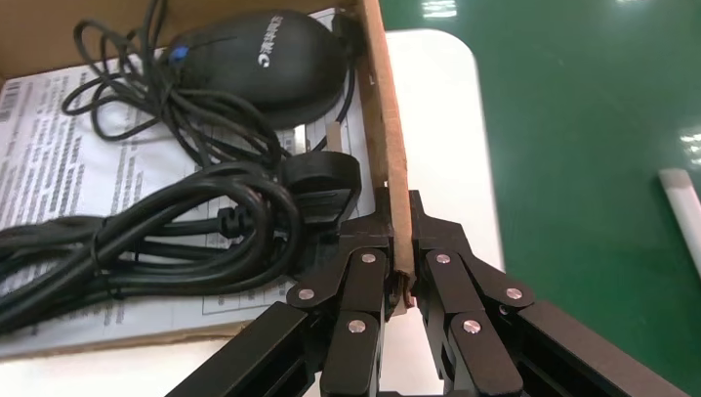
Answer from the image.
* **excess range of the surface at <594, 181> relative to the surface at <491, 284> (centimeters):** 72
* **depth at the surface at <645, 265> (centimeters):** 76
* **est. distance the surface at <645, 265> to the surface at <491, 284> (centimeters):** 85
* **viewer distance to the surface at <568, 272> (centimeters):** 78
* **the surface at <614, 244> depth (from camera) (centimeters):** 78
